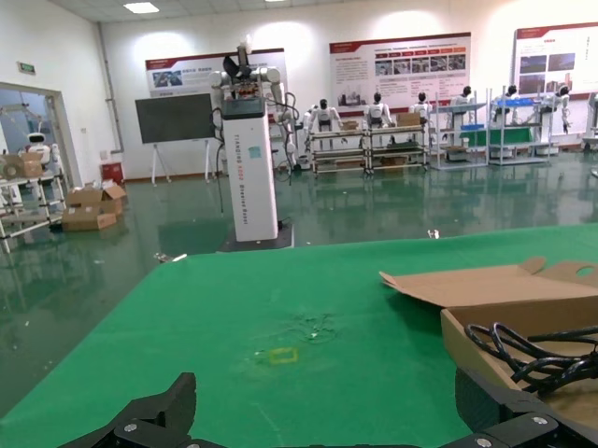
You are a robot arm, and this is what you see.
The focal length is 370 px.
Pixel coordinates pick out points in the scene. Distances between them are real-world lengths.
Question: What's the spatial distance between pixel 217,315 and pixel 347,238?
Answer: 8.8 feet

Question: In terms of distance from the camera, does pixel 362,379 exceed pixel 121,233? Yes or no?
Answer: No

Question: Estimate the distance between the camera and pixel 347,238.
Answer: 10.6 feet

